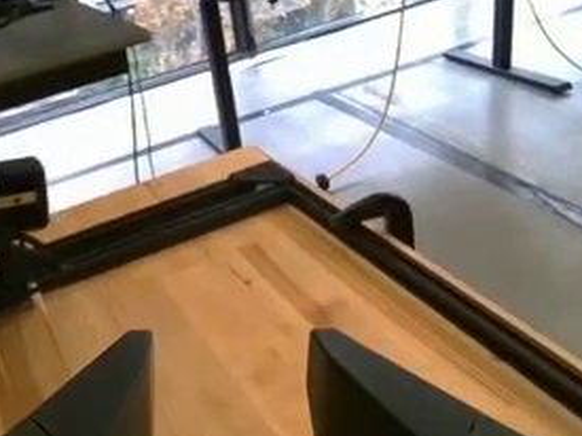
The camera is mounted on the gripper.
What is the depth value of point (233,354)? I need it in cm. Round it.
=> ~59 cm.
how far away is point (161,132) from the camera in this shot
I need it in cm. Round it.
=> ~319 cm.
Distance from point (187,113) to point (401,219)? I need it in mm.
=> ~2760 mm.
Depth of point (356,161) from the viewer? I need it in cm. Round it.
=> ~280 cm.
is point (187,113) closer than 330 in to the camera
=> Yes.
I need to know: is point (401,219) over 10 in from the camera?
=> Yes.
